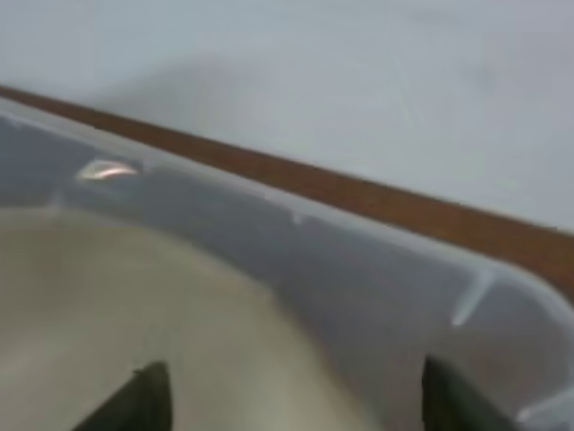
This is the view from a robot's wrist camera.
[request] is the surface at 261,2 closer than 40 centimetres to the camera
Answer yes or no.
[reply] Yes.
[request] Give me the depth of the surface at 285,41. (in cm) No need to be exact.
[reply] 28 centimetres, roughly.
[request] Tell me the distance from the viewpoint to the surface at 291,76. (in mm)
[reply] About 301 millimetres.
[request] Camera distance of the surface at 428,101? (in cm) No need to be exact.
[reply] 29 centimetres.
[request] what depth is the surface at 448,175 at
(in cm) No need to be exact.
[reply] It's about 32 centimetres away.
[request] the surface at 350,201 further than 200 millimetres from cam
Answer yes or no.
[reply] Yes.
